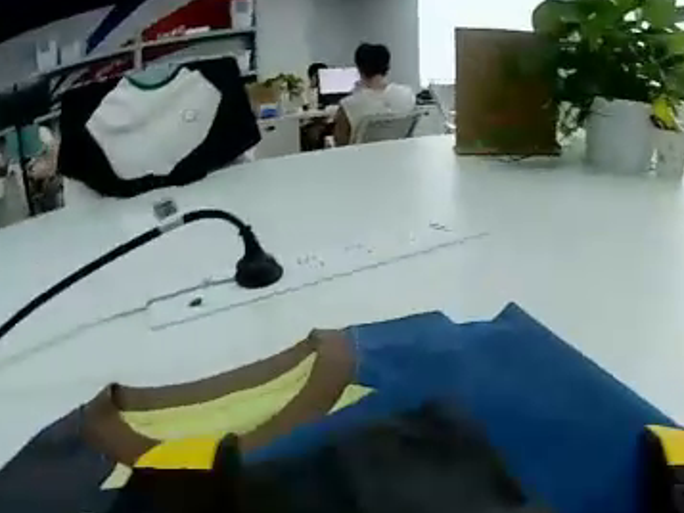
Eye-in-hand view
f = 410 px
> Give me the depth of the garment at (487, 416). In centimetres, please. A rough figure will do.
The distance between the lens and the garment at (487, 416) is 15 centimetres.
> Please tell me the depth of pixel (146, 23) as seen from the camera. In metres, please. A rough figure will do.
Pixel (146, 23) sits 3.95 metres from the camera.
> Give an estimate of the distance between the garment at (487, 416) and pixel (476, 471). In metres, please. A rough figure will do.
A string stretched from the garment at (487, 416) to pixel (476, 471) would measure 0.03 metres.
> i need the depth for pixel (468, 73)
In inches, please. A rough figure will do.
Along the camera's viewing axis, pixel (468, 73) is 27 inches out.
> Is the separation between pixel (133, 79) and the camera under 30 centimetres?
No
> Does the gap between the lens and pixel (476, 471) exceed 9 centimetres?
Yes
